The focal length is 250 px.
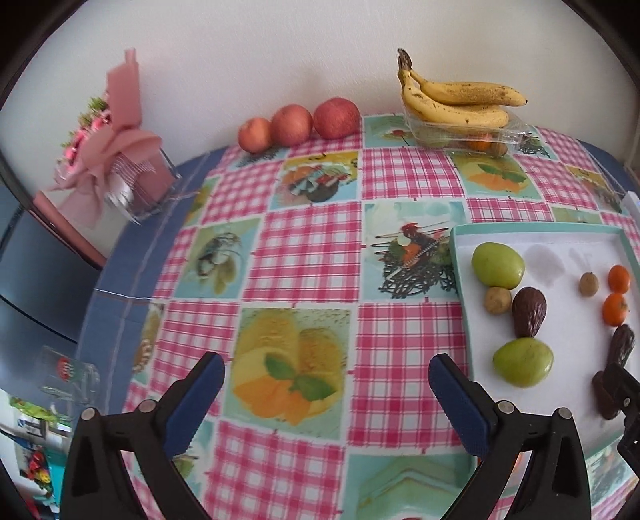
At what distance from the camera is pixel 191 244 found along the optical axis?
1.072ft

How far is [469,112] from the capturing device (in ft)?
0.74

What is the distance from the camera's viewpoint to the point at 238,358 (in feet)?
0.73

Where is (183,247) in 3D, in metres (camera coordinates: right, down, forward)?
(-0.216, -0.052, 0.329)

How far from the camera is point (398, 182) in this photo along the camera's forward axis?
0.27 metres

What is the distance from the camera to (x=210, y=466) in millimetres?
168

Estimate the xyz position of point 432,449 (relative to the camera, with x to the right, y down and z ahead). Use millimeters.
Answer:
(83, 129, 144)

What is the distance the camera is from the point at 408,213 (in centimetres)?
25.0

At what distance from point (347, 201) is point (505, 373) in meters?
0.24

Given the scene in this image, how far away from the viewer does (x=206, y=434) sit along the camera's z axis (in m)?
0.19

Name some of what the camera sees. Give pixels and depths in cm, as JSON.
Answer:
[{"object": "tablecloth", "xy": [308, 248], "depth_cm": 26.4}]

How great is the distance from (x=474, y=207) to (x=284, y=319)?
239 mm

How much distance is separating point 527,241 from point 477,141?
0.565ft

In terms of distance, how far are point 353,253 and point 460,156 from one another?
0.22 meters

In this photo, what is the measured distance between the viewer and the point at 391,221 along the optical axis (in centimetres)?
25.2

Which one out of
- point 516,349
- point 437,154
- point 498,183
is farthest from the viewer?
point 437,154

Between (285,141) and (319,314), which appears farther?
(285,141)

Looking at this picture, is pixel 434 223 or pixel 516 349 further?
pixel 434 223
